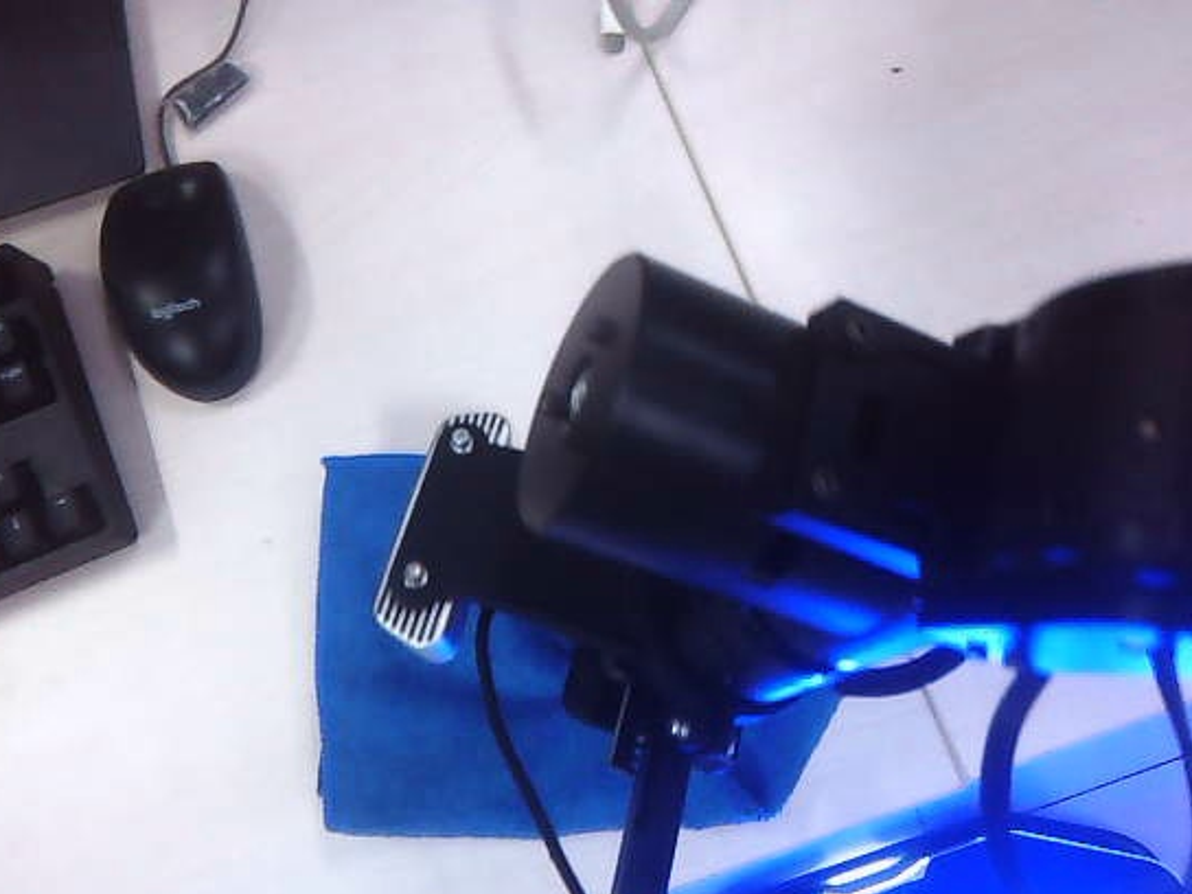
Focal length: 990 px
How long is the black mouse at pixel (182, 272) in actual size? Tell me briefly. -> Roughly 10.3 centimetres.
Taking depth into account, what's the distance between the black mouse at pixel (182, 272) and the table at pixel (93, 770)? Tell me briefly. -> Around 20.7 centimetres, point to point.
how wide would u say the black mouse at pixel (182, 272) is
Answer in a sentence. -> My estimate is 6.0 centimetres.
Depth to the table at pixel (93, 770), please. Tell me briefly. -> Close to 40.6 centimetres.
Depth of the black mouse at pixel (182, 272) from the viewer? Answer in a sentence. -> It's roughly 41.2 centimetres from the lens.
